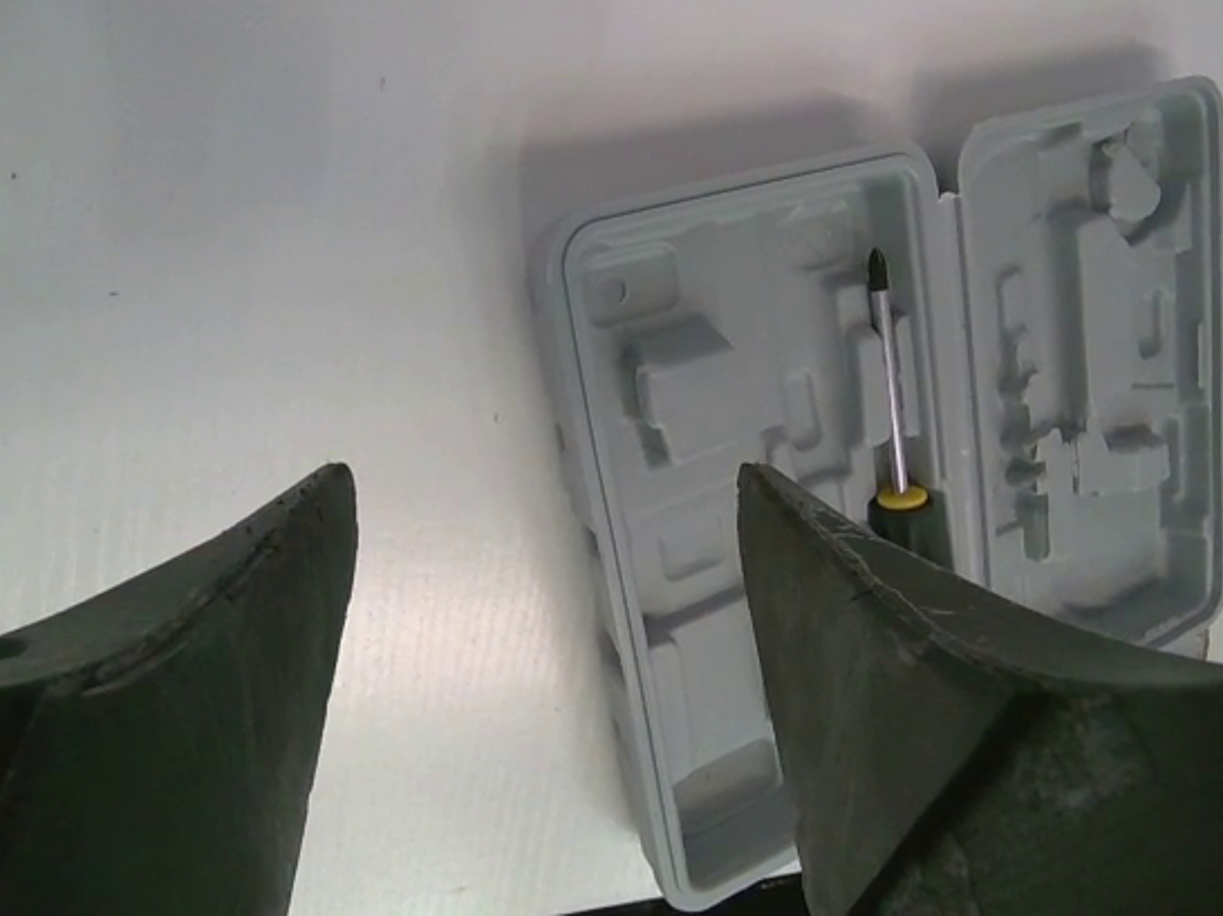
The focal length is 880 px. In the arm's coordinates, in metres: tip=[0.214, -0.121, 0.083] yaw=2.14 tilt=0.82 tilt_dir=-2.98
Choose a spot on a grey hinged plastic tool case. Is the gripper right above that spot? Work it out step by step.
Grey hinged plastic tool case: pixel (1080, 366)
Spot straight below the gripper: (430, 418)
Error right in the picture ≈ 0.217 m
Error up in the picture ≈ 0.003 m
Picture right, in the arm's axes = (cos(yaw), sin(yaw)) = (cos(2.14), sin(2.14)) = (-0.539, 0.842)
Picture up, in the arm's axes = (-sin(yaw), cos(yaw)) = (-0.842, -0.539)
Move = error right × picture right + error up × picture up = 0.217 × (-0.539, 0.842) + 0.003 × (-0.842, -0.539) = (-0.119, 0.181) m
New position = tip + move = (0.214, -0.121) + (-0.119, 0.181) = (0.095, 0.060) m
Length of the move = √((-0.119)² + 0.181²) = 0.217 m
Lined up (within 0.02 m)? 0.217 ≥ 0.02, so no
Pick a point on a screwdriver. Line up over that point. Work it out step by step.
Screwdriver: pixel (901, 518)
Spot straight below the gripper: (430, 418)
Error right in the picture ≈ 0.135 m
Error up in the picture ≈ -0.038 m
Picture right, in the arm's axes = (cos(yaw), sin(yaw)) = (cos(2.14), sin(2.14)) = (-0.539, 0.842)
Picture up, in the arm's axes = (-sin(yaw), cos(yaw)) = (-0.842, -0.539)
Move = error right × picture right + error up × picture up = 0.135 × (-0.539, 0.842) + (-0.038) × (-0.842, -0.539) = (-0.041, 0.134) m
New position = tip + move = (0.214, -0.121) + (-0.041, 0.134) = (0.173, 0.013) m
Length of the move = √((-0.041)² + 0.134²) = 0.140 m
Lined up before moving (within 0.02 m)? 0.140 ≥ 0.02, so no
